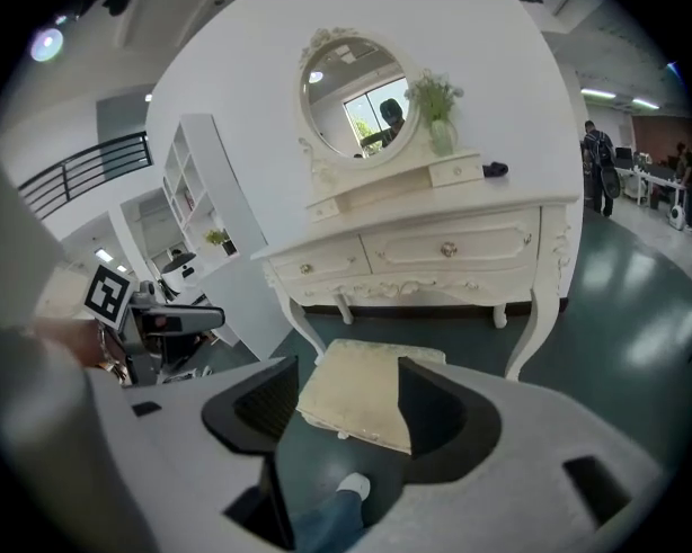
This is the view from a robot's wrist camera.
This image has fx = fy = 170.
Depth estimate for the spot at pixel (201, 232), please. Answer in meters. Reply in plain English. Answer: It's about 1.287 metres away.
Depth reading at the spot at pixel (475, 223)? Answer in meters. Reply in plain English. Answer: 0.264 metres from the camera.
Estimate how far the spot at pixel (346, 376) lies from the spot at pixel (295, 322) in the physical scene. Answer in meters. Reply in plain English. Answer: About 0.439 metres.
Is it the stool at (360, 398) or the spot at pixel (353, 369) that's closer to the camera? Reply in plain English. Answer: I'd say the stool at (360, 398).
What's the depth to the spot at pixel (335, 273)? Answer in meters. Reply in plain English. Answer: Its depth is about 0.513 metres.
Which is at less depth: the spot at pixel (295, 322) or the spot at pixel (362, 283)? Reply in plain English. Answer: The spot at pixel (362, 283) is the nearer one.
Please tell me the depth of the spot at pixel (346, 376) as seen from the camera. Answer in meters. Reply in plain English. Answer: Its depth is about 0.404 metres.
